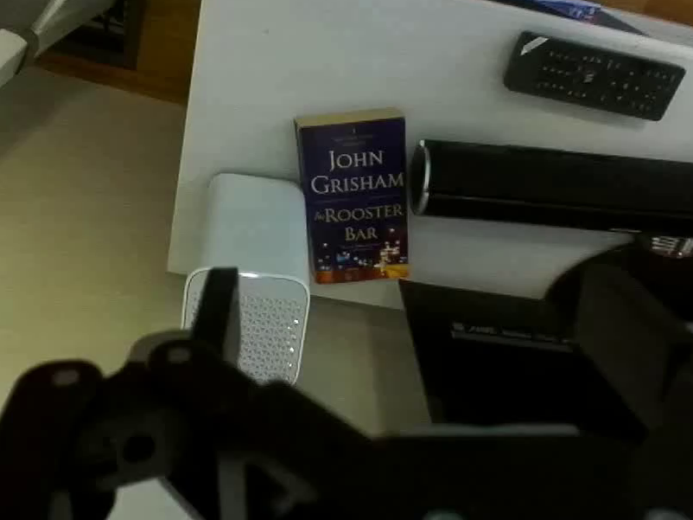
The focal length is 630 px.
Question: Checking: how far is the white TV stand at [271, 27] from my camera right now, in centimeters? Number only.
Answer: 60.0

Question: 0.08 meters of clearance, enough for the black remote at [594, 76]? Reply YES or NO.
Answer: YES

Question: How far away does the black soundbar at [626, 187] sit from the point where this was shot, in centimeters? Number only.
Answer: 61.8

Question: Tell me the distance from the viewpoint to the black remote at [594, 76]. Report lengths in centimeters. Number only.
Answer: 60.0

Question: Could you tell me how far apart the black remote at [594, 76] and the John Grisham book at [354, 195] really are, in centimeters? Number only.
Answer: 25.6

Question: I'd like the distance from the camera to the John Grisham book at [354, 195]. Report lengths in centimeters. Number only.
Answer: 66.9

